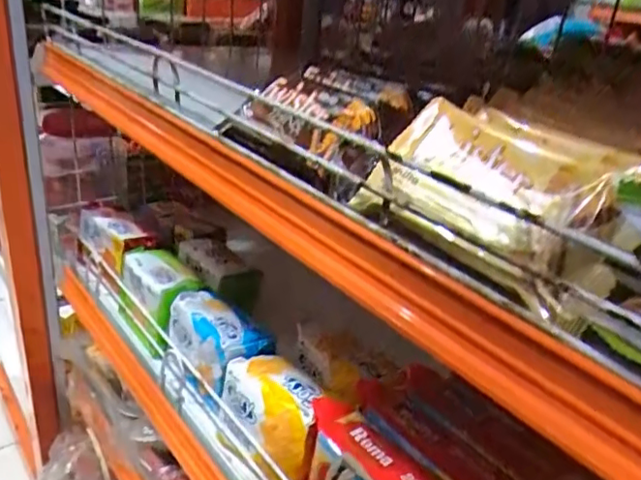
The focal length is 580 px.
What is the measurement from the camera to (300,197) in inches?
13.15

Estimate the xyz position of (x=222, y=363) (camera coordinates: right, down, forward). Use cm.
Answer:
(-9.6, 12.0, 56.3)

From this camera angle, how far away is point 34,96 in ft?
2.855

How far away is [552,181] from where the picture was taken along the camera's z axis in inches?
9.94

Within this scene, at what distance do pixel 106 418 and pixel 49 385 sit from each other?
199 millimetres

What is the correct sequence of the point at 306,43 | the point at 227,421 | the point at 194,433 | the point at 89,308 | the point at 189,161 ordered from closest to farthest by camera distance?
the point at 189,161 < the point at 227,421 < the point at 194,433 < the point at 89,308 < the point at 306,43

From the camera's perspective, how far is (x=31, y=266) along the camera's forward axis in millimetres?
1089

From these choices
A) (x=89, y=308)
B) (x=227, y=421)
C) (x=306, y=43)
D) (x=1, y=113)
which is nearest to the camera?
(x=227, y=421)

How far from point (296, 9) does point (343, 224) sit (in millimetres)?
722

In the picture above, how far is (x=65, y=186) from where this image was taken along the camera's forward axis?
44.45 inches

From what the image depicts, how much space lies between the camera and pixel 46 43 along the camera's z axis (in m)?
0.725

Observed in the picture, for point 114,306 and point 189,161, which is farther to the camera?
point 114,306

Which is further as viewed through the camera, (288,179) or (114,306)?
(114,306)

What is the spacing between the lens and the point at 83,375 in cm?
84.5

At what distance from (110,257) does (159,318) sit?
18.5 centimetres

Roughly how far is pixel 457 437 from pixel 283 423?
0.143m

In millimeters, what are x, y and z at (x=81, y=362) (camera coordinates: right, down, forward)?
(-340, 174, 825)

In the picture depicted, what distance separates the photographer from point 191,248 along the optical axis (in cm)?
74.8

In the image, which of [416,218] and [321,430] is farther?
[321,430]

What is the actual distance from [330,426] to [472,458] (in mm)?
109

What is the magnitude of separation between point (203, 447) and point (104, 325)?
0.927 feet

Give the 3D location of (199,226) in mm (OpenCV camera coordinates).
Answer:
(-180, -19, 864)

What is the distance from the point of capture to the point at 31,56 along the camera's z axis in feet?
2.605
